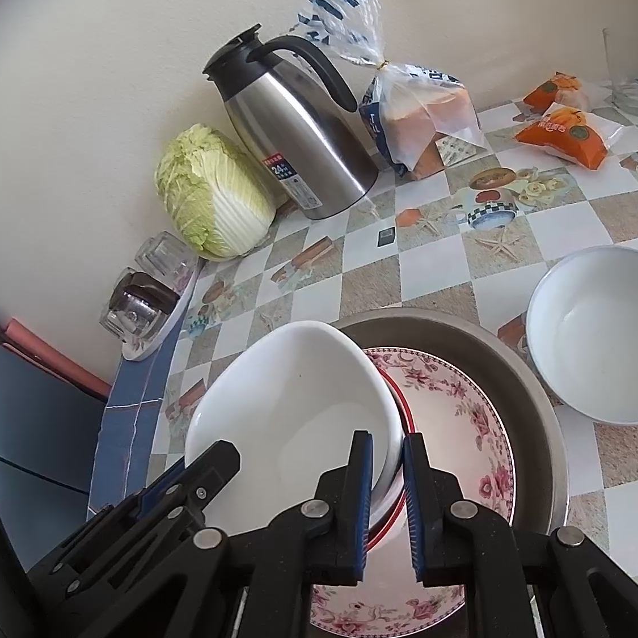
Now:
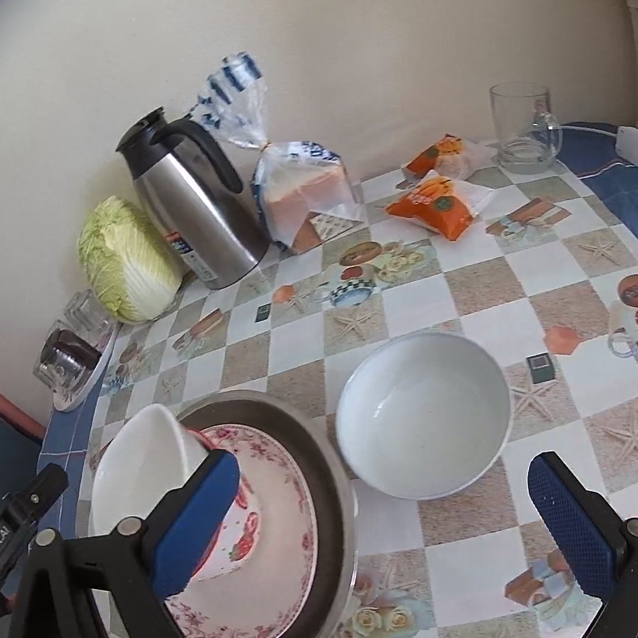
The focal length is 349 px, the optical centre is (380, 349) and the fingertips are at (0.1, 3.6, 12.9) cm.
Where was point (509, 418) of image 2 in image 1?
out of view
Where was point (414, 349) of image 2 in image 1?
[597, 262]
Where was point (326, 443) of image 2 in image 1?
[519, 362]
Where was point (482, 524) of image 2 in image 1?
out of view
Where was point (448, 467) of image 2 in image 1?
out of view
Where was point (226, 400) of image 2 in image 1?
[374, 319]
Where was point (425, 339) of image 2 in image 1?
[606, 253]
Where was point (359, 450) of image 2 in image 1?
[549, 368]
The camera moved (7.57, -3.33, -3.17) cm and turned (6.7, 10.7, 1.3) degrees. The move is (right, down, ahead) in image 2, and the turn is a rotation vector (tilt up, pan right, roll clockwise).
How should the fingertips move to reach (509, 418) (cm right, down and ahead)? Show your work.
Same point in image 1: out of view, so can't triangulate
Depth: about 19.0 cm
Right of the camera: about 7.4 cm
Down from the camera: about 3.9 cm
From the fingertips = (right, down, depth) - fingertips = (7.4, 3.9, 19.0) - (0.1, 3.6, 12.9) = (7.3, 0.3, 6.1) cm
Between the fingers? no
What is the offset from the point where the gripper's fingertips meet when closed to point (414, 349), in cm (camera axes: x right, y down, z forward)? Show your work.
Same point in image 1: (597, 262)
Lens distortion: too large to triangulate
Depth: about 24.7 cm
Right of the camera = (x - centre x) * depth / focal length = (414 - 380) * 24.7 / 349 = 2.4 cm
Down from the camera = (y - centre y) * depth / focal length = (349 - 349) * 24.7 / 349 = 0.0 cm
From the fingertips = (right, down, depth) - fingertips = (2.4, 0.0, 24.7) - (0.1, 3.6, 12.9) = (2.3, -3.6, 11.8) cm
Between the fingers? no
